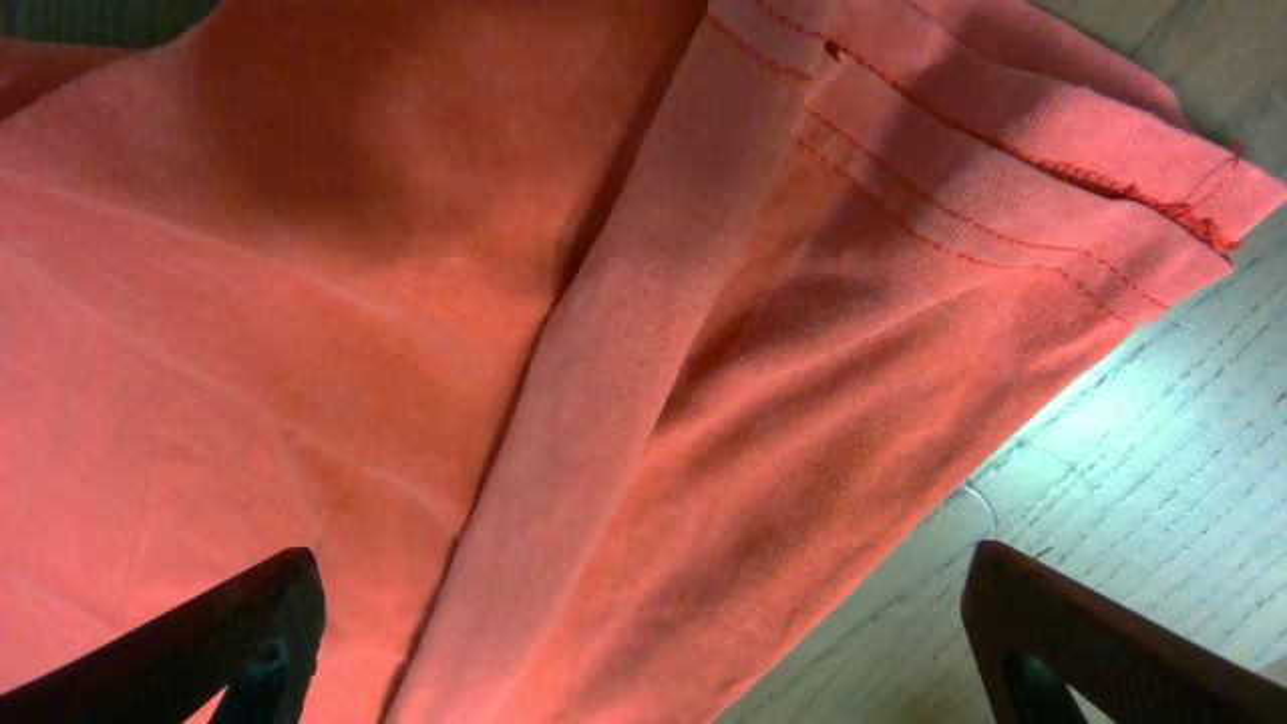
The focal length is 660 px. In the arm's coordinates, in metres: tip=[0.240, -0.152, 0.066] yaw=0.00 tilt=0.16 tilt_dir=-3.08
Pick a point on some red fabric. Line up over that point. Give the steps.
Red fabric: pixel (588, 288)
Going straight down, the gripper lands at: (688, 372)
Error right in the image: about -0.023 m
Error up in the image: about 0.024 m
Image right, in the arm's axes = (cos(yaw), sin(yaw)) = (cos(0.00), sin(0.00)) = (1.000, 0.000)
Image up, in the arm's axes = (-sin(yaw), cos(yaw)) = (0.000, 1.000)
Move = error right * image right + error up * image up = -0.023 * (1.000, 0.000) + 0.024 * (0.000, 1.000) = (-0.023, 0.024) m
Target = tip + move = (0.240, -0.152) + (-0.023, 0.024) = (0.217, -0.128) m
Distance to move = sqrt((-0.023)^2 + 0.024^2) = 0.033 m
Lined up before the move (within 0.02 m)? 0.033 >= 0.02, so no
